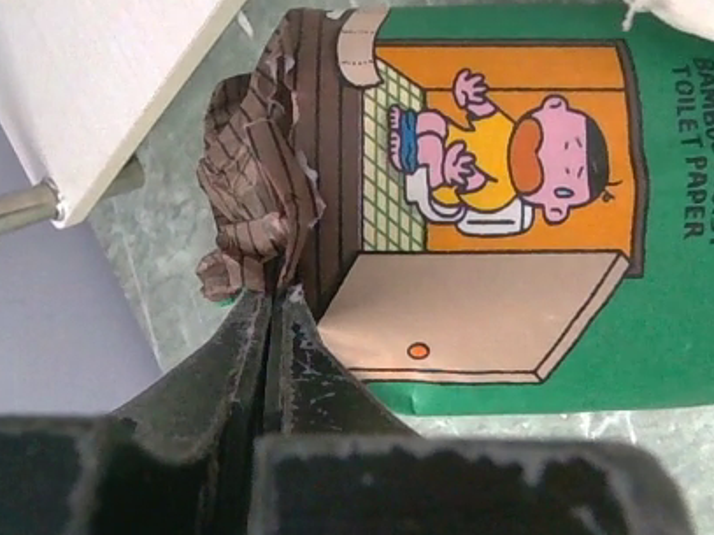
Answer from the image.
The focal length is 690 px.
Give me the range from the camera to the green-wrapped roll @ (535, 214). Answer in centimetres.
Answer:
roughly 15.4 centimetres
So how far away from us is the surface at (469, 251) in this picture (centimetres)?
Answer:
roughly 15.5 centimetres
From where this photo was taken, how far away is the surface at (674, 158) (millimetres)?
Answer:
roughly 156 millimetres
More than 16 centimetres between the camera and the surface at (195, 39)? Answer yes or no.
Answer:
yes
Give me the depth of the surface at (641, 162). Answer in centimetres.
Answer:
roughly 15.5 centimetres
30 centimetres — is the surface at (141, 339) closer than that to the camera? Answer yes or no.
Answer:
no
